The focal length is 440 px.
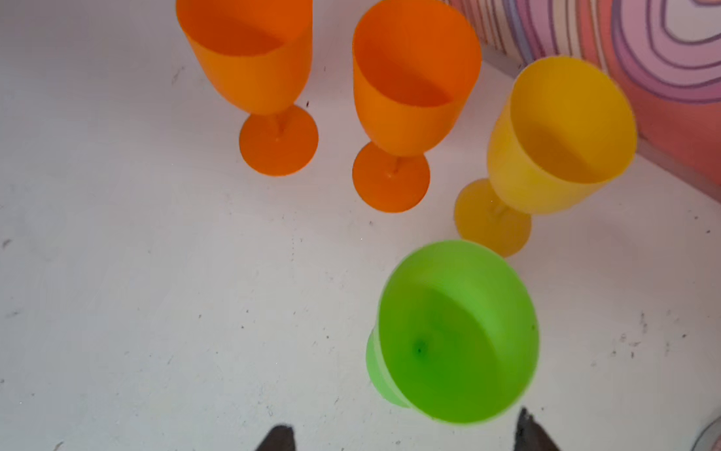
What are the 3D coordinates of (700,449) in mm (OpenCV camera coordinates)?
(280, 171, 347)

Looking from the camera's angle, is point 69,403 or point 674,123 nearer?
point 69,403

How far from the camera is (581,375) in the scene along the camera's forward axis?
1.216ft

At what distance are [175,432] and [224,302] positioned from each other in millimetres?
95

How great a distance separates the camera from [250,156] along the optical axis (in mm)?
428

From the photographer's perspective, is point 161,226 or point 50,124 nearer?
point 161,226

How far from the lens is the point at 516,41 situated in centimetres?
47.6

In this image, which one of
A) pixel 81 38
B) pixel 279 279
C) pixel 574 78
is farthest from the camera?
pixel 81 38

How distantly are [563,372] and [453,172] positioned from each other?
7.70 inches

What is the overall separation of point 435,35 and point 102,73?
1.139ft

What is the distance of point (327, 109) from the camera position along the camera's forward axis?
44.8 cm

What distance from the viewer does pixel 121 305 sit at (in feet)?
1.266

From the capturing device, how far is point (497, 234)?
0.406 meters

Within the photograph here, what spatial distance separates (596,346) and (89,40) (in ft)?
1.859

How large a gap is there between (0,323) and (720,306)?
624mm

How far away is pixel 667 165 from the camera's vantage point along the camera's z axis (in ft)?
1.497

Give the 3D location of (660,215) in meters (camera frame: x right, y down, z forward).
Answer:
(0.304, -0.010, 0.419)

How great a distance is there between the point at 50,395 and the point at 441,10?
0.394 meters

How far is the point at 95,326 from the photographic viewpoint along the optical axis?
380 millimetres

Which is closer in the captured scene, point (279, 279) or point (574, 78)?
point (574, 78)

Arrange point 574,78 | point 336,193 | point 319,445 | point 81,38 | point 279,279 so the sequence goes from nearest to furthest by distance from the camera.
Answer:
point 574,78 < point 319,445 < point 279,279 < point 336,193 < point 81,38

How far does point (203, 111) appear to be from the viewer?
0.444 m

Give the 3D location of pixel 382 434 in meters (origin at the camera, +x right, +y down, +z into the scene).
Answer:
(0.019, 0.153, 0.357)
